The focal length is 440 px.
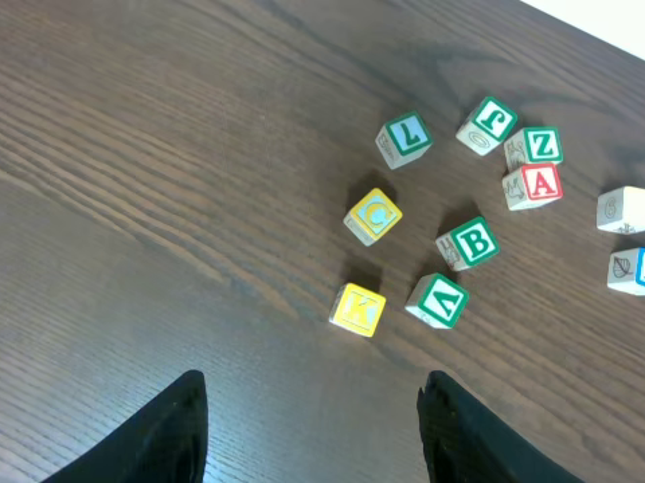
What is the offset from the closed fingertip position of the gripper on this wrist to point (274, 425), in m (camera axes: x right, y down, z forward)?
(-0.032, 0.101, 0.222)

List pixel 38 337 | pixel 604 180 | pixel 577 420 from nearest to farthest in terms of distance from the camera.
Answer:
1. pixel 38 337
2. pixel 577 420
3. pixel 604 180

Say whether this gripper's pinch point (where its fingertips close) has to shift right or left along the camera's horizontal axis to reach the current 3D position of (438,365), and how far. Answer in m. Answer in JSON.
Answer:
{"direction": "right", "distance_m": 0.093}

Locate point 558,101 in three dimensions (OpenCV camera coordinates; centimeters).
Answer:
(21.1, -12.6, 39.4)

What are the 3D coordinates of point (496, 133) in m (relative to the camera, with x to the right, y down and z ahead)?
(0.137, -0.085, 0.347)

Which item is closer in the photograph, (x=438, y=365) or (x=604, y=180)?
(x=438, y=365)

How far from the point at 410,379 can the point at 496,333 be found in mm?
79

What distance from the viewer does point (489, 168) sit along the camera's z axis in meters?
0.37

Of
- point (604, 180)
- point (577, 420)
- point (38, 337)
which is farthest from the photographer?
point (604, 180)

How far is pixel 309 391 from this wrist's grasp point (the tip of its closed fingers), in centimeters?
24.2

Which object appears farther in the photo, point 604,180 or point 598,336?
point 604,180

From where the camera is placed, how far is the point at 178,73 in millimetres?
357

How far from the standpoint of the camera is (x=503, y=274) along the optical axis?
1.176 ft

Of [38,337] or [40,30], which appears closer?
[38,337]

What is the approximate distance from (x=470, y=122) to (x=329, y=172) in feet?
0.39

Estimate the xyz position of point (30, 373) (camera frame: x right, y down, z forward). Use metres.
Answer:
(-0.209, 0.094, 0.303)

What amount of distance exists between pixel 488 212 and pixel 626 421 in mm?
198

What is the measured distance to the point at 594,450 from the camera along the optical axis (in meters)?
0.34

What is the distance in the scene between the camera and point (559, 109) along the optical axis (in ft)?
1.29

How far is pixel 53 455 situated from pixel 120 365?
74 mm

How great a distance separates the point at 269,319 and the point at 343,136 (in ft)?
0.53

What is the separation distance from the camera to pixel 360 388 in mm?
329

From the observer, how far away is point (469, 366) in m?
0.34

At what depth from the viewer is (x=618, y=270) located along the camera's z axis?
1.180 feet

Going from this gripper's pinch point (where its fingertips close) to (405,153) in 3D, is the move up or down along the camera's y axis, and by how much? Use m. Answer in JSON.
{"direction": "up", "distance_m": 0.101}

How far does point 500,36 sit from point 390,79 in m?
0.12

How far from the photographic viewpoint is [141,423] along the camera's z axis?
0.07m
